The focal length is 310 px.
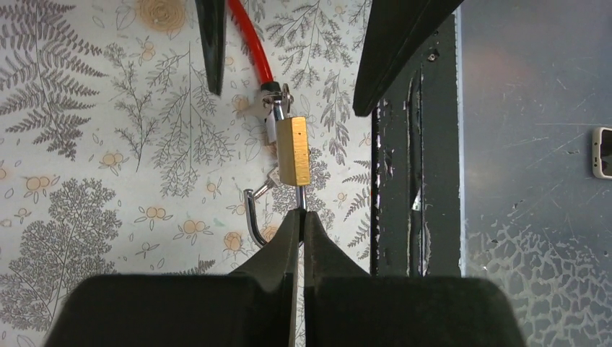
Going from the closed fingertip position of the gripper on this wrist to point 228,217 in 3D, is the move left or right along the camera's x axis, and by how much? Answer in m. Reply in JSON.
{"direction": "left", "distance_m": 0.077}

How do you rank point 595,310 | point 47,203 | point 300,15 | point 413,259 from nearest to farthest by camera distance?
point 47,203 < point 300,15 < point 413,259 < point 595,310

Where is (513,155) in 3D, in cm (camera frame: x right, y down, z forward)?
(29.0, -3.0, 43.3)

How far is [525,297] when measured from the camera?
42.2 cm

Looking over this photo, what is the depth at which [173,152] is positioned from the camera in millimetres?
299

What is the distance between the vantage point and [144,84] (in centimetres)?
29.5

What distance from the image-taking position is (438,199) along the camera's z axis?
1.269ft

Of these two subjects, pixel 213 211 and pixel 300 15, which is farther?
pixel 300 15

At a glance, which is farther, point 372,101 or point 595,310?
point 595,310

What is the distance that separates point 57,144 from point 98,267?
0.114m

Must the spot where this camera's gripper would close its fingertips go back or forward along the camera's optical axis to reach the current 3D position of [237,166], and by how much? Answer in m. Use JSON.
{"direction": "forward", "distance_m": 0.167}

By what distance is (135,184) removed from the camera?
0.286 m

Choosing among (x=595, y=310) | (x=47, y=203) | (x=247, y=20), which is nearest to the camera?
(x=47, y=203)

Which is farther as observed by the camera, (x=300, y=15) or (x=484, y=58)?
(x=484, y=58)

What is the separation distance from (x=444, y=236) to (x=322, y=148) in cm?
19.0

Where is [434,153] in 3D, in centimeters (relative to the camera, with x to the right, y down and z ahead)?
(16.0, -2.9, 39.0)

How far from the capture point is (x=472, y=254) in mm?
398

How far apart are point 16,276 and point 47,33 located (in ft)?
0.690

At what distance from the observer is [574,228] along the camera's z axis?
46.1cm

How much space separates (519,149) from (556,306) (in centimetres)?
23.2

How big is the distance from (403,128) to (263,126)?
17.3cm

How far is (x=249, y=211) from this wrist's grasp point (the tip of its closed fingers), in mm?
177

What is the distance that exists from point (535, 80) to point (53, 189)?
0.612 m

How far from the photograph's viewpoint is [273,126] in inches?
12.31

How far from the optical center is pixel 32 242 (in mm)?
259

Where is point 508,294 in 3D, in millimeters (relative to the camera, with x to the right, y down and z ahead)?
(270, 158, 413)

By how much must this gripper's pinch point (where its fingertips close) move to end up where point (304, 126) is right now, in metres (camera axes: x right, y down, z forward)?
(0.001, -0.041, -0.012)
